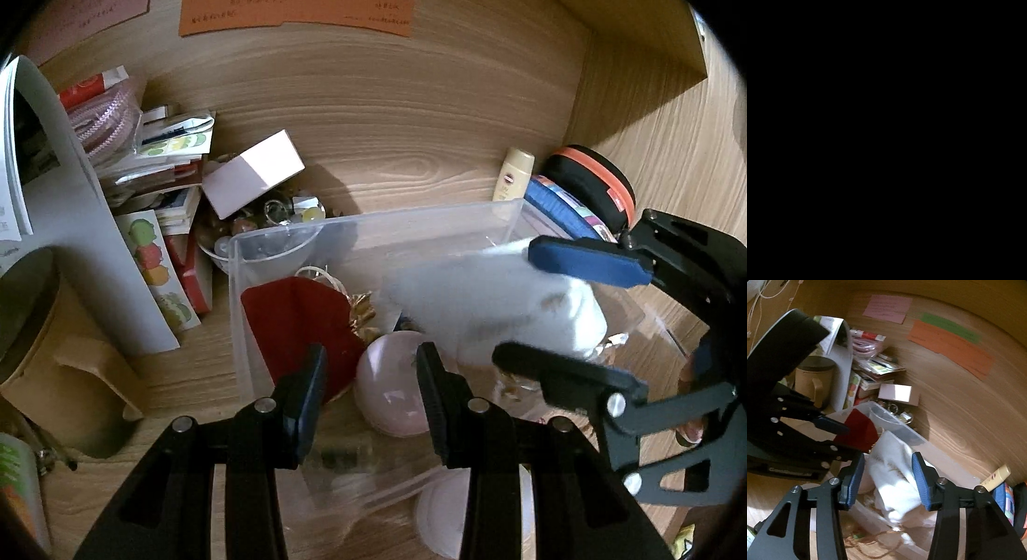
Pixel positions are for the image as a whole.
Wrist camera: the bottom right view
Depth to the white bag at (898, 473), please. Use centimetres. approx. 11.0 centimetres
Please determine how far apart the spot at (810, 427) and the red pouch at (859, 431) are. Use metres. approx. 0.082 metres
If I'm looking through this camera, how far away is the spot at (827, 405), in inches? approx. 12.4 inches
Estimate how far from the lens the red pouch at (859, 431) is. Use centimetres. approx. 21.9 centimetres
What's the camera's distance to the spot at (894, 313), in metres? approx. 0.273 metres
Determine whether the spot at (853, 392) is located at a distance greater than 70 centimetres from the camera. no
